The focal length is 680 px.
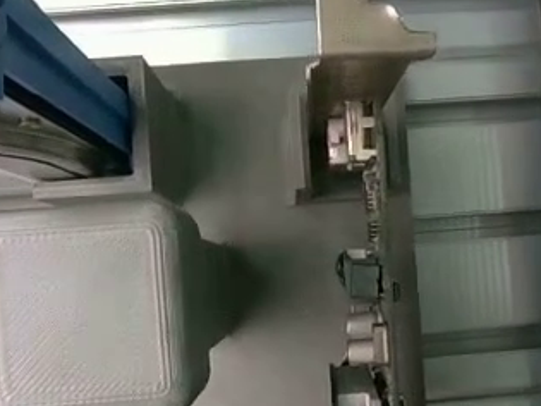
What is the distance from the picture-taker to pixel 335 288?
226 mm

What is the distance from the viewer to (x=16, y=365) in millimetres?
88

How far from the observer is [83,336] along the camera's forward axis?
0.087 meters

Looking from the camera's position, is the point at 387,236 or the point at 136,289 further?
the point at 387,236

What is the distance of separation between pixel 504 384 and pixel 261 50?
14.2 centimetres

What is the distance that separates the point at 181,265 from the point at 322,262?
0.141 metres

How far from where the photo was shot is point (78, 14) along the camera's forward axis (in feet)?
0.806

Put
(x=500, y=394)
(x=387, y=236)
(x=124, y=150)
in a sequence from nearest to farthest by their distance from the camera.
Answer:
(x=387, y=236) < (x=124, y=150) < (x=500, y=394)

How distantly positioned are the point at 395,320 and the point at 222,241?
94 millimetres

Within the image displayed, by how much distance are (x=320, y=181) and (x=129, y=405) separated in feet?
0.462

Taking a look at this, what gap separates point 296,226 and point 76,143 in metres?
0.085

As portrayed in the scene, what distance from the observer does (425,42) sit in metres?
0.110

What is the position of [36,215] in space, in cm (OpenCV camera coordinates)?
(-3.0, 0.2, 9.0)

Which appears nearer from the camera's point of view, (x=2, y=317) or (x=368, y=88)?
(x=2, y=317)

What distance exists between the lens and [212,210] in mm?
231

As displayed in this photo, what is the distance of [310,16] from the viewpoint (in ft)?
0.789

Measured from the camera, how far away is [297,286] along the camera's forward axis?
0.744ft

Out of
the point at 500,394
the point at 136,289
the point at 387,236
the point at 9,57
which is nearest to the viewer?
the point at 136,289

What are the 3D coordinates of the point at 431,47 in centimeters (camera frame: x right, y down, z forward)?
(2.6, -2.5, 11.0)

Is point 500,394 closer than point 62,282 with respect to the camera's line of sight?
No

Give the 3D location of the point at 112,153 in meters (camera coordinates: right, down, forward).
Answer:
(-0.042, -0.013, 0.187)

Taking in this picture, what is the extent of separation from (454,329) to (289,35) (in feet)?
0.381

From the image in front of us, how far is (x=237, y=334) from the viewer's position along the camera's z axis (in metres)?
0.226
